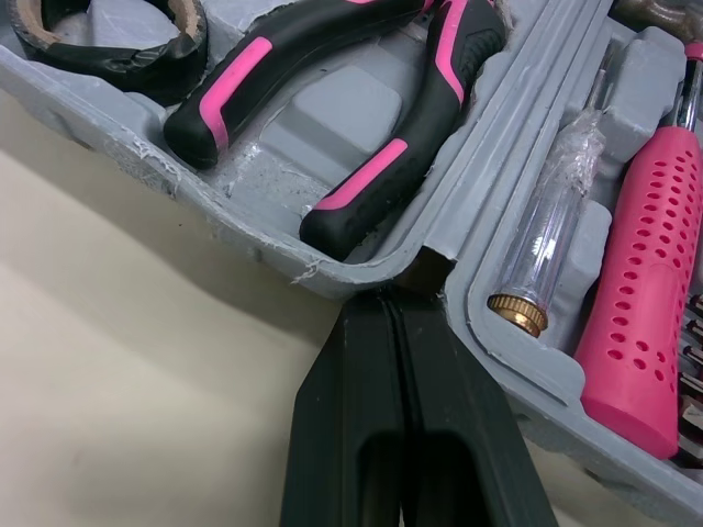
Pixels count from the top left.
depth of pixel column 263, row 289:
3.9 inches
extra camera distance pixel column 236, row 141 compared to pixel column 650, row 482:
1.1 inches
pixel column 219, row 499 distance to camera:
3.2 inches
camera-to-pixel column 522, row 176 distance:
3.9 inches
